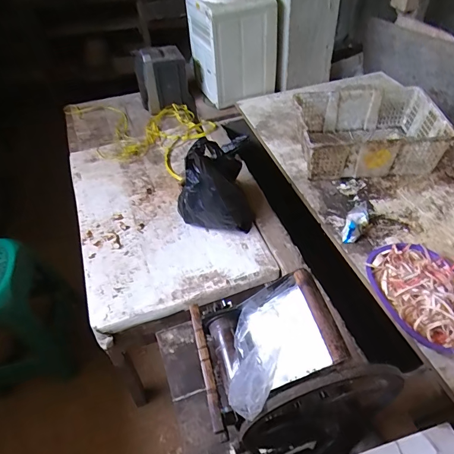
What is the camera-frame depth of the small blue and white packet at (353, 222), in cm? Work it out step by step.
Edge pixels: (364, 201), (350, 243)
Real size across the line of sight ≈ 13.2 cm
Size in pixels = sqrt((364 - 350)^2 + (243 - 201)^2) = 44 px
Focal length ≈ 370 px
Distance = focal length * real size / size in pixels = 370 * 13.2 / 44 = 111.0 cm
